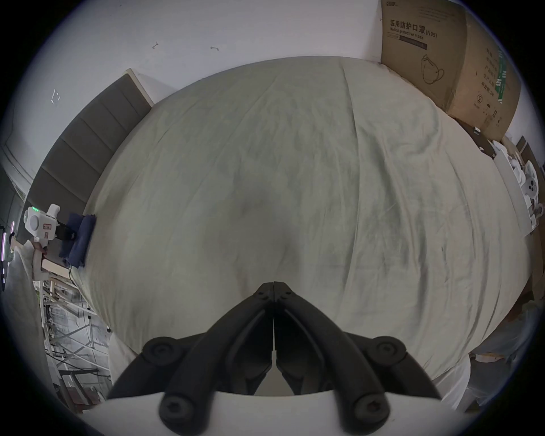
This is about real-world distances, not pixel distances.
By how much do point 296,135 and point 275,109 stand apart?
112 millimetres

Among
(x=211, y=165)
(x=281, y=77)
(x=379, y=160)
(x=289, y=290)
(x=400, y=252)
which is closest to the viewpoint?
(x=289, y=290)

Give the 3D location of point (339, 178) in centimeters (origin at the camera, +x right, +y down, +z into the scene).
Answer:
(8.6, -5.2, 19.2)

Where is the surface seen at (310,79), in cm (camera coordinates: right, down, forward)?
(11.3, -40.7, 35.0)

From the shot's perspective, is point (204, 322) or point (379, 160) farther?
point (379, 160)

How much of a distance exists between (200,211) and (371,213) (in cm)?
22.1

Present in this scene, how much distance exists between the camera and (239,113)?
0.312 meters

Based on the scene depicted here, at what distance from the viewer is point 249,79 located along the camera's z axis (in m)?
0.435

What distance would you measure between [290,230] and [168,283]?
17.5 centimetres

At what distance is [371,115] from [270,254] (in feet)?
1.060

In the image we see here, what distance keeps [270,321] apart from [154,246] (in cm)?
21.9

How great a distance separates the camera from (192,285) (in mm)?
170

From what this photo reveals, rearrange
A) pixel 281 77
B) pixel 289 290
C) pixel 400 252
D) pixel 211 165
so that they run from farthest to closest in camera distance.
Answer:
pixel 281 77 > pixel 211 165 > pixel 400 252 > pixel 289 290

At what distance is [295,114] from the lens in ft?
0.882

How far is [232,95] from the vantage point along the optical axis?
1.243 feet

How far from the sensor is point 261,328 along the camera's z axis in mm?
72

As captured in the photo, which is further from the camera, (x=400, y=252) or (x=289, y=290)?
(x=400, y=252)

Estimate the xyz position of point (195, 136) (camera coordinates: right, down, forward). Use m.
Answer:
(-0.174, -0.184, 0.307)

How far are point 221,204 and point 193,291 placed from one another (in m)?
0.118

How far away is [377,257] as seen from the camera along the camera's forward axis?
0.143 meters

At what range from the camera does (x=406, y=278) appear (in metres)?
0.126

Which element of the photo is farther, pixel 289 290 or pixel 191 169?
pixel 191 169

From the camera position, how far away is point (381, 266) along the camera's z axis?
139mm
